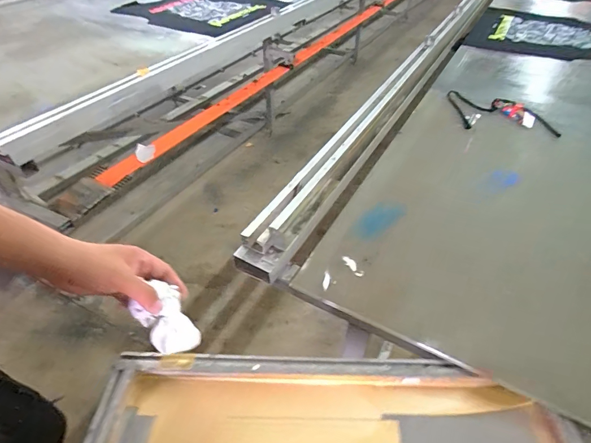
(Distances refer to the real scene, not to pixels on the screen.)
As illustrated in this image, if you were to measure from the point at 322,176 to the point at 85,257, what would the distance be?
509 millimetres

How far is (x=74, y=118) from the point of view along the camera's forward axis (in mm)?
1111

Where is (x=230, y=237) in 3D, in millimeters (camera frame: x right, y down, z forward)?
(-322, 80, 1849)

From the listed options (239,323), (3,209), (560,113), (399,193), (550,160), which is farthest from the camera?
(239,323)

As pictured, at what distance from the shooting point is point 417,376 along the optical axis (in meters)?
0.525

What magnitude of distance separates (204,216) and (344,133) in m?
1.266

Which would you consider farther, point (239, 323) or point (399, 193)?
point (239, 323)

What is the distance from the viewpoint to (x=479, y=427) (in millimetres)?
488

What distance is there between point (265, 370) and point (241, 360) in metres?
0.038

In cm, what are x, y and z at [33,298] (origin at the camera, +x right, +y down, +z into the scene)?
(-108.0, 31.8, 153.3)

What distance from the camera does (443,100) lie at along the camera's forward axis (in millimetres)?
1159

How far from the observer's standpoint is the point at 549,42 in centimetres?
171.7

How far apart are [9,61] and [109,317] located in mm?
1065

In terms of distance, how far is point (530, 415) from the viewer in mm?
489

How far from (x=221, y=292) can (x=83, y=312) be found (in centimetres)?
56.4

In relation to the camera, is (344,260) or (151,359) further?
(344,260)

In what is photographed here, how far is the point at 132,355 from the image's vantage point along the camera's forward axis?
53.3 centimetres

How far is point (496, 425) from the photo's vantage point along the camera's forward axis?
19.22 inches

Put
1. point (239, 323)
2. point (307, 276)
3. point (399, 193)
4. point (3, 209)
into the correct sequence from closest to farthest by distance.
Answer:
point (3, 209) < point (307, 276) < point (399, 193) < point (239, 323)

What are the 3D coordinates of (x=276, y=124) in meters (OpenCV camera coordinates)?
(-0.137, -0.705, 2.689)

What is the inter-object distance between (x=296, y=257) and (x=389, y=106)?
0.612 metres

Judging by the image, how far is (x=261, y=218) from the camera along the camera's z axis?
0.696 metres

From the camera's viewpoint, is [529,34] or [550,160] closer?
[550,160]
